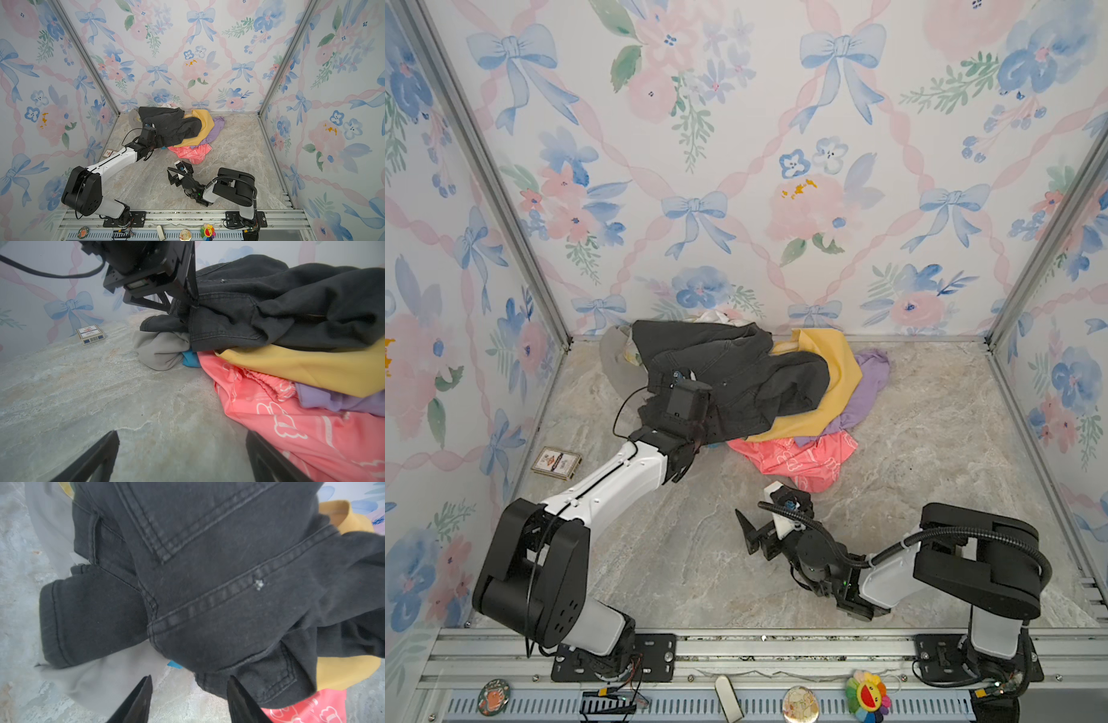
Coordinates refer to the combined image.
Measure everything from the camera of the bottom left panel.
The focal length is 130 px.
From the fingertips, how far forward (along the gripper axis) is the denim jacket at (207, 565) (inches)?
approx. 1.3 in
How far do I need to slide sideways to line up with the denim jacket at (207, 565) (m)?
0.014 m to the right
